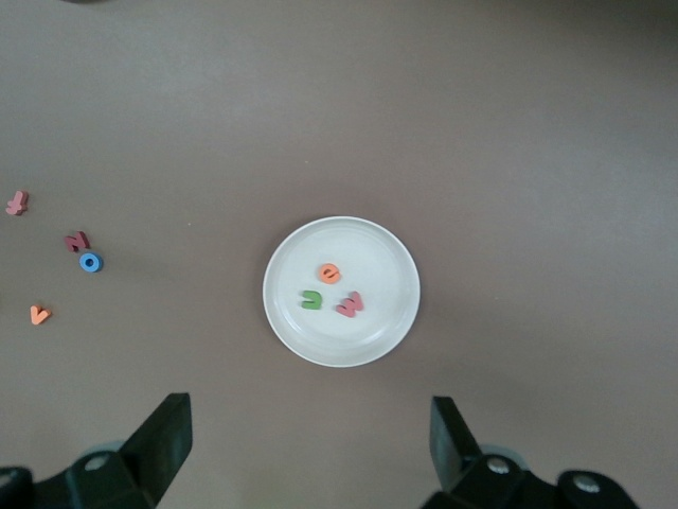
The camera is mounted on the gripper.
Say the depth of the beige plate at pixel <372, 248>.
52.5 centimetres.

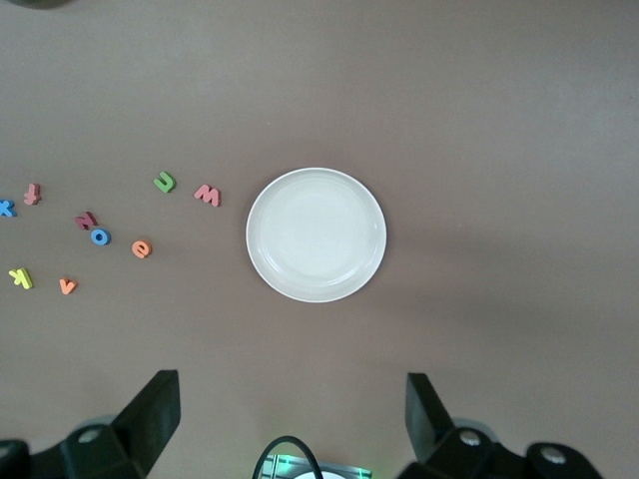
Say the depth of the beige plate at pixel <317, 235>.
56.7 centimetres.

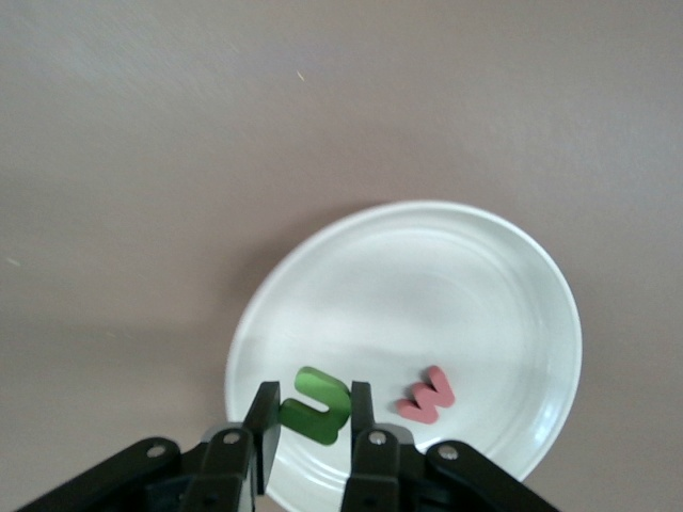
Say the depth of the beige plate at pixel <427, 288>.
23.3 centimetres.

